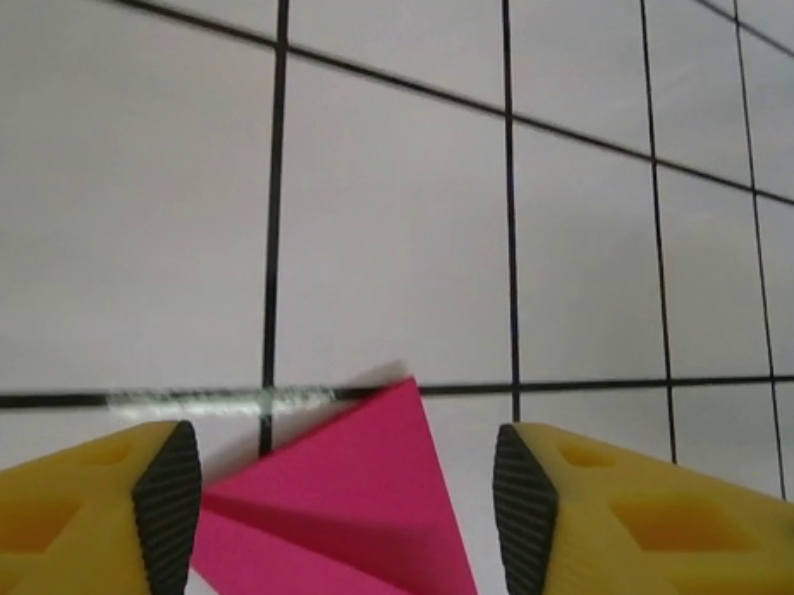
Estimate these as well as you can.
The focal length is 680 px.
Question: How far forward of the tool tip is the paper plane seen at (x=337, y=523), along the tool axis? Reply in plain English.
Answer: Measured along the approach axis, the fingertips are short of the paper plane seen at (x=337, y=523) by 0.061 m.

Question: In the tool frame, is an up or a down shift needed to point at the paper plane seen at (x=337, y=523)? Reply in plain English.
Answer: To aim directly at the paper plane seen at (x=337, y=523), the end effector must shift, in its own frame, down.

